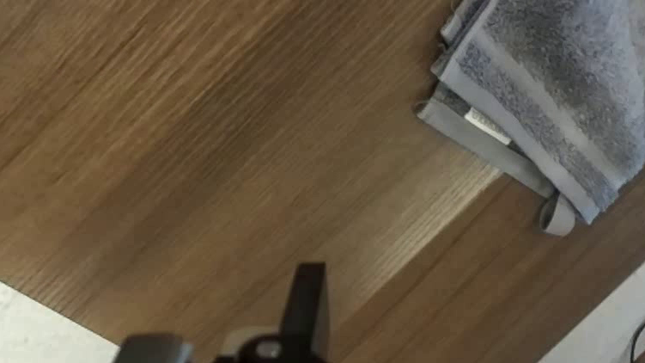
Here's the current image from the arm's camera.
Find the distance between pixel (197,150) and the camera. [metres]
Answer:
0.381
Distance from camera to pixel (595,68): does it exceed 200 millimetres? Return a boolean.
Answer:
True
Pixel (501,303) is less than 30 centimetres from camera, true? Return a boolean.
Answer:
False
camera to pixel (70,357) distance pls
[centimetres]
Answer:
132.9
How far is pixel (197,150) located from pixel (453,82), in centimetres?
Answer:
15.9
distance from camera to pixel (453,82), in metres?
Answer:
0.387
